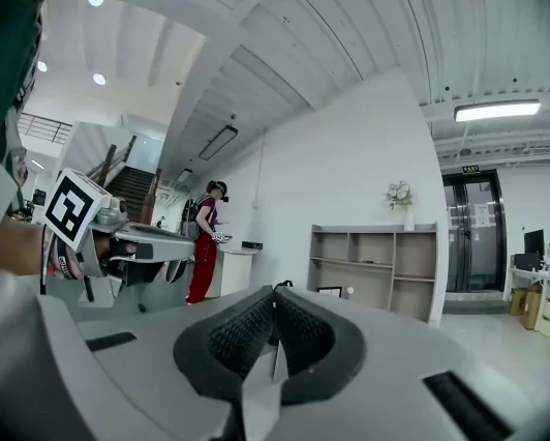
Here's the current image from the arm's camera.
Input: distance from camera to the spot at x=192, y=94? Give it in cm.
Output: 154.5cm
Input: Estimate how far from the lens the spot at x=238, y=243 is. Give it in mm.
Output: 2409mm
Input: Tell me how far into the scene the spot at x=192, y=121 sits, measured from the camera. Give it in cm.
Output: 223.9cm
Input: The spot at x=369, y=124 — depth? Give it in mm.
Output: 1199mm
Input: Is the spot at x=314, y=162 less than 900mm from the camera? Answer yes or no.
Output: no
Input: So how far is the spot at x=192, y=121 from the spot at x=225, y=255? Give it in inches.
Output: 93.3in
